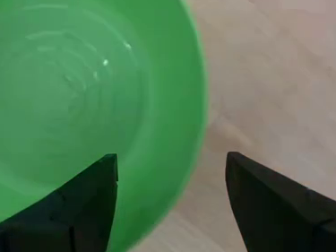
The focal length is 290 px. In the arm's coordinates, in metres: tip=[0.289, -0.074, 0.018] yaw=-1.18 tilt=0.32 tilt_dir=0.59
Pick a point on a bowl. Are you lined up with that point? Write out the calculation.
Bowl: pixel (23, 94)
Spot straight below the gripper: (168, 160)
Error right in the image ≈ -0.064 m
Error up in the image ≈ 0.025 m
Image right, in the arm's axes = (cos(yaw), sin(yaw)) = (cos(-1.18), sin(-1.18)) = (0.381, -0.925)
Image up, in the arm's axes = (-sin(yaw), cos(yaw)) = (0.925, 0.381)
Move = error right · image right + error up · image up = -0.064 · (0.381, -0.925) + 0.025 · (0.925, 0.381) = (-0.001, 0.069) m
Goal = tip + move = (0.289, -0.074) + (-0.001, 0.069) = (0.288, -0.005) m
Distance to move = √((-0.001)² + 0.069²) = 0.069 m
Lined up (within 0.02 m)? 0.069 ≥ 0.02, so no
